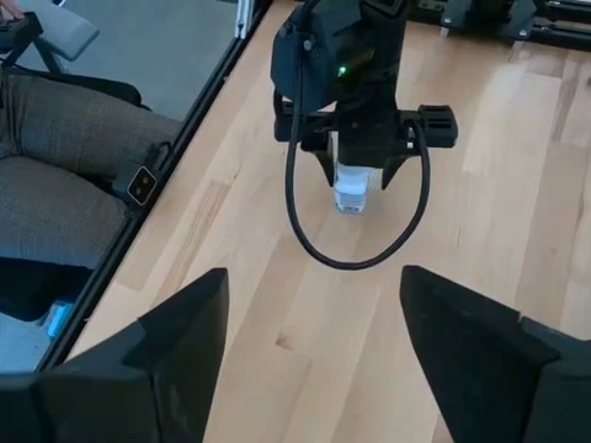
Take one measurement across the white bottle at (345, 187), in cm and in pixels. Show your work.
True size ≈ 3.7 cm
Endpoints: (334, 186), (366, 191)
Size in pixels = √((366 - 334)² + (191 - 186)²) = 32 px
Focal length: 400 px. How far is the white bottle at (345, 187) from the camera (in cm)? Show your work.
Distance = focal length · true size / size in pixels = 400 · 3.7 / 32 = 46.2 cm
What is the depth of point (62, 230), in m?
0.631
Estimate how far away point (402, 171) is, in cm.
53.5
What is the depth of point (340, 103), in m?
0.336
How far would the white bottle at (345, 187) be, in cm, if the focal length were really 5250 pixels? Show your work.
Distance = focal length · true size / size in pixels = 5250 · 3.7 / 32 = 607.0 cm
